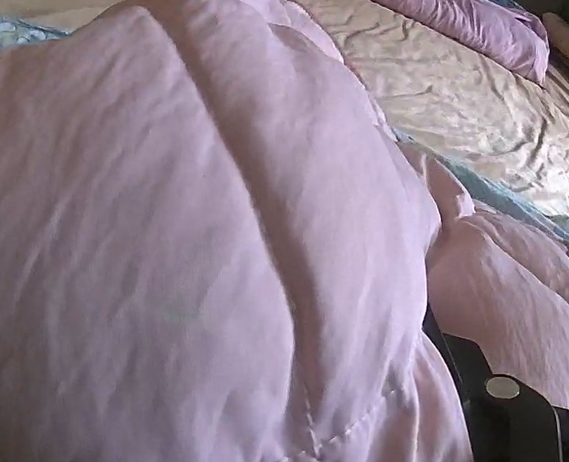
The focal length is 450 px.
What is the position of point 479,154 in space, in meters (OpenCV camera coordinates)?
(0.269, -0.105, 0.568)

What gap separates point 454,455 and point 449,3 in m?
1.127

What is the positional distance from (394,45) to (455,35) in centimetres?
32.6

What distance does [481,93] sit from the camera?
75.4 centimetres

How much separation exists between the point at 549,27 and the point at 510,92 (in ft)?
3.431

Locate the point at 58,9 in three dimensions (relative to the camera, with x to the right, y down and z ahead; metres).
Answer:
(-0.282, -0.260, 0.441)

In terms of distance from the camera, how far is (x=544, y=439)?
5.9 centimetres

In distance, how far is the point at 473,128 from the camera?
0.628 m

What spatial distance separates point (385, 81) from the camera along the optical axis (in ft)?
2.009

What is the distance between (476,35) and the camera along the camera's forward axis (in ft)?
3.132

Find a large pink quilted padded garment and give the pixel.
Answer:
[153, 242]

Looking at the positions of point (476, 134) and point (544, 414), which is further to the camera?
point (476, 134)

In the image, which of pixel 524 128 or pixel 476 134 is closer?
pixel 476 134

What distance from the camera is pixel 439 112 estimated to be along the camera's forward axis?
0.614m

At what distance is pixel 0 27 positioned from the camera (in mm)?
367

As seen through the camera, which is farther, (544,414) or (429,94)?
(429,94)

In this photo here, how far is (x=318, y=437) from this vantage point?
0.062m
